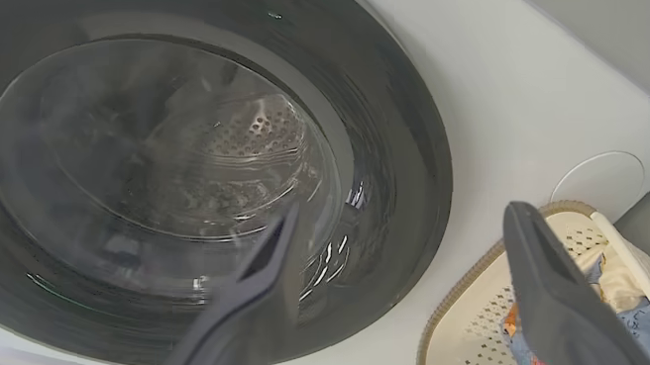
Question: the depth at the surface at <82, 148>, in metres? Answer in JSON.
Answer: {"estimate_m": 0.45}

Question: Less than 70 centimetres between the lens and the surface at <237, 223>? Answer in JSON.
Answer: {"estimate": true}

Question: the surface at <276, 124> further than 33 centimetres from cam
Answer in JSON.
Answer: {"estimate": true}

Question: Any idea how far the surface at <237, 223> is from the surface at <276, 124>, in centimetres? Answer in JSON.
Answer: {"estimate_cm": 13}

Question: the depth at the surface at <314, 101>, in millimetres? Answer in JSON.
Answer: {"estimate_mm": 358}

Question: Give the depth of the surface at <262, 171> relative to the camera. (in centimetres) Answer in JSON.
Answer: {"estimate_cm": 49}

